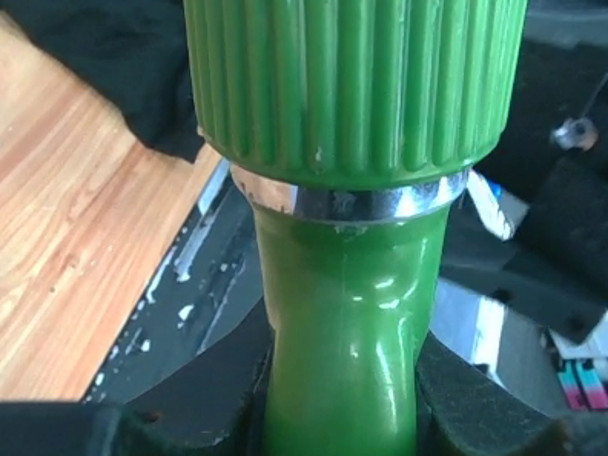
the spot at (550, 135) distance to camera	259 mm
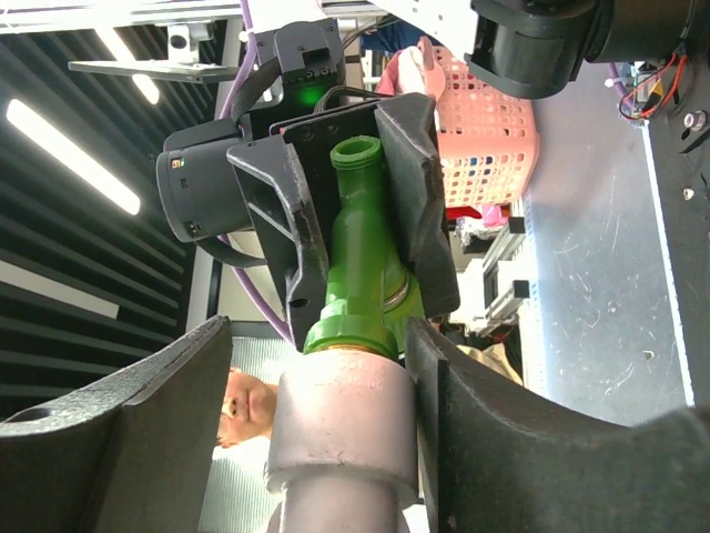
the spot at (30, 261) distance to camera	2320 mm
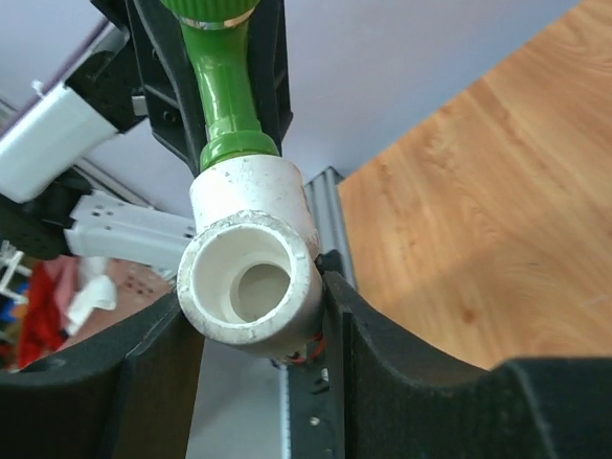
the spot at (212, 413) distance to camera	624 mm
